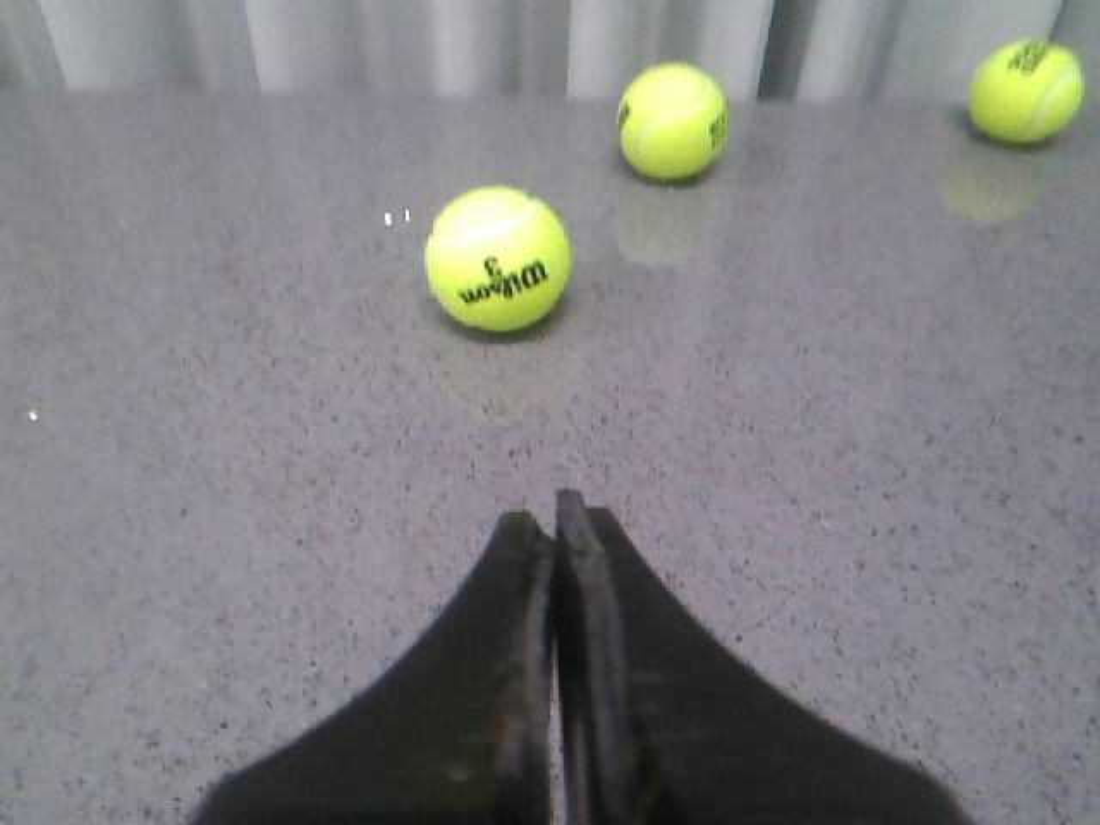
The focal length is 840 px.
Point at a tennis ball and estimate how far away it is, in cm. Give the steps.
Pixel: (499, 244)
Edges: (425, 258), (569, 258)
Size in pixels = 569 - 425 = 144 px
Real size: about 6.7 cm
Distance = focal length * real size / size in pixels = 840 * 6.7 / 144 = 39.1 cm
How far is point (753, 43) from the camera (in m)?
0.61
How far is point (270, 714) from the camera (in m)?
0.27
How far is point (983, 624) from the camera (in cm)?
29.3
